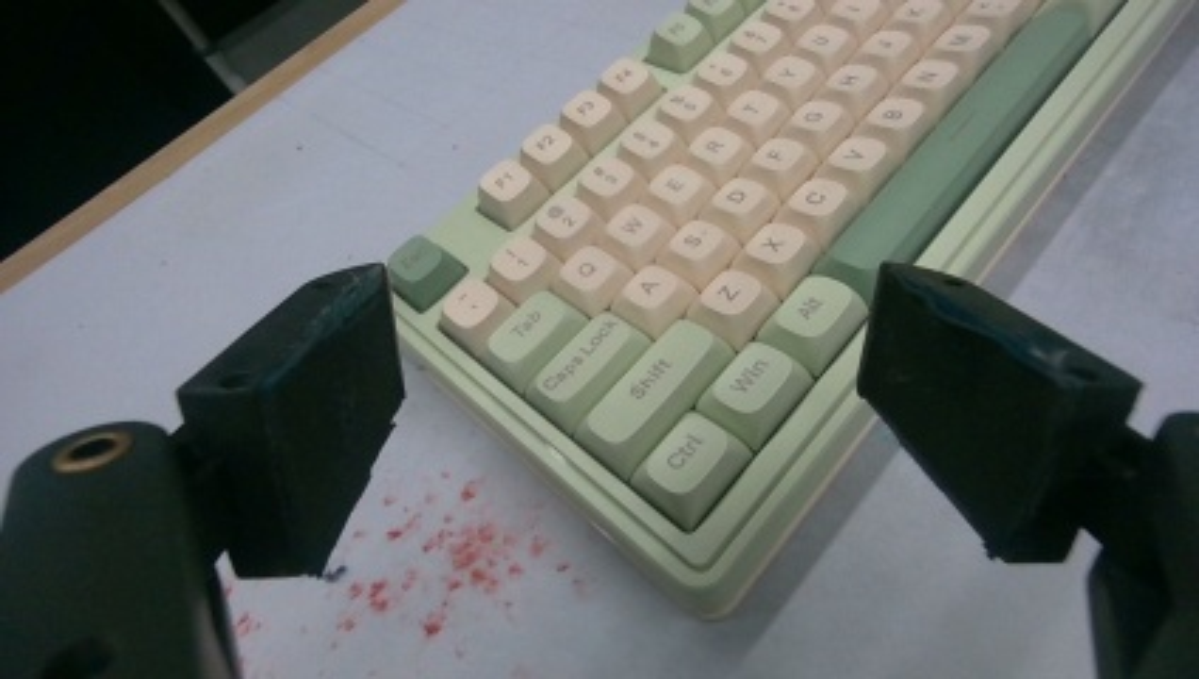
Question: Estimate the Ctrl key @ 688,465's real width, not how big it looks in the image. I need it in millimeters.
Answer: about 21 millimeters

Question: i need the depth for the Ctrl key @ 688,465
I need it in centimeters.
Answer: about 13.2 centimeters

